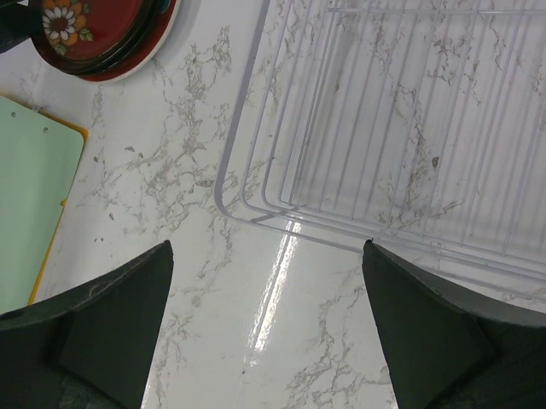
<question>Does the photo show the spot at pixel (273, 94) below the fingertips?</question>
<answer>no</answer>
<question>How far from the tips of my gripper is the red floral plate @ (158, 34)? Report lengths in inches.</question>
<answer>13.9</answer>
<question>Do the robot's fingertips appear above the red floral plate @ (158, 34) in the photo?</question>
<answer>no</answer>
